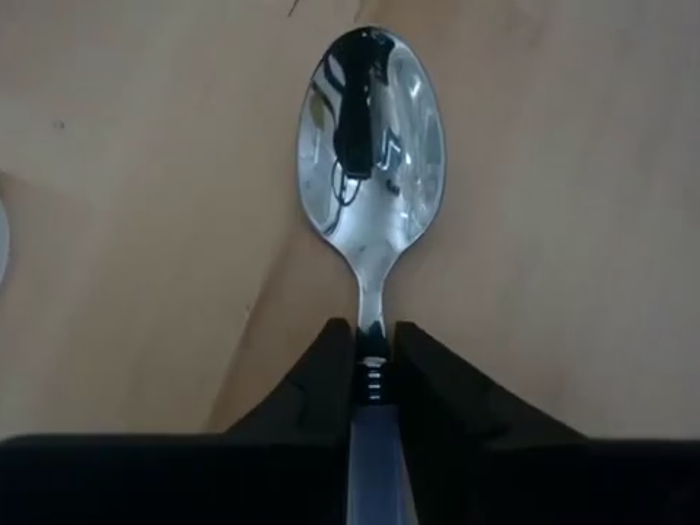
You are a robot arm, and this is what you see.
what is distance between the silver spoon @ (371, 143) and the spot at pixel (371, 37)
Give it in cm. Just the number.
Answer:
2.3
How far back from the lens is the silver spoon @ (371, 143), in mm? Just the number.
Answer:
99
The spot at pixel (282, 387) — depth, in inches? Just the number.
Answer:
2.8
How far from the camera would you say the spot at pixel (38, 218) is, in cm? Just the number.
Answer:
10.7
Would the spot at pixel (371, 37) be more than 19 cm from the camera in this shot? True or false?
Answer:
false
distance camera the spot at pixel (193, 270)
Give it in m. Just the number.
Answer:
0.107
